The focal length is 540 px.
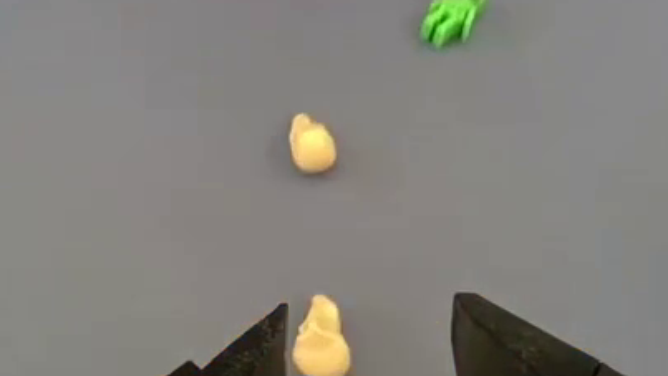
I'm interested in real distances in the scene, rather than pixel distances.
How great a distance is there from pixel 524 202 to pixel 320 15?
0.378 ft

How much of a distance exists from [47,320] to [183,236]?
0.155 feet

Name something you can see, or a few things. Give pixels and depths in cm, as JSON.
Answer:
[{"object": "cream trinket", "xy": [320, 343], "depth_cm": 14.1}]

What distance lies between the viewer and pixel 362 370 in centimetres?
15.1

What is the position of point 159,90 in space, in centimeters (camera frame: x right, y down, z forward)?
(-6.7, -3.7, 20.5)

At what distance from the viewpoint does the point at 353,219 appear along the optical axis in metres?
0.18

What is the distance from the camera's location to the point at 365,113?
0.669 feet

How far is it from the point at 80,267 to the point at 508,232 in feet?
0.45

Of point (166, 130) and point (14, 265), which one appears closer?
point (14, 265)

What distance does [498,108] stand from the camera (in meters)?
0.21

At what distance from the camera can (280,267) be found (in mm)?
167

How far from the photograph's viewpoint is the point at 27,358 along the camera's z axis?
14.7 centimetres

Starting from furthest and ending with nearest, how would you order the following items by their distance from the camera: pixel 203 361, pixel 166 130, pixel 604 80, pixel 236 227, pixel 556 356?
pixel 604 80 → pixel 166 130 → pixel 236 227 → pixel 203 361 → pixel 556 356

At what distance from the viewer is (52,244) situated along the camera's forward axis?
6.58 inches

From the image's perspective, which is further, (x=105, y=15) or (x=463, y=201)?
(x=105, y=15)

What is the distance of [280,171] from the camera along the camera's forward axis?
0.19m

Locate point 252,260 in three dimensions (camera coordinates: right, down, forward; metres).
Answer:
(-0.026, 0.023, 0.168)
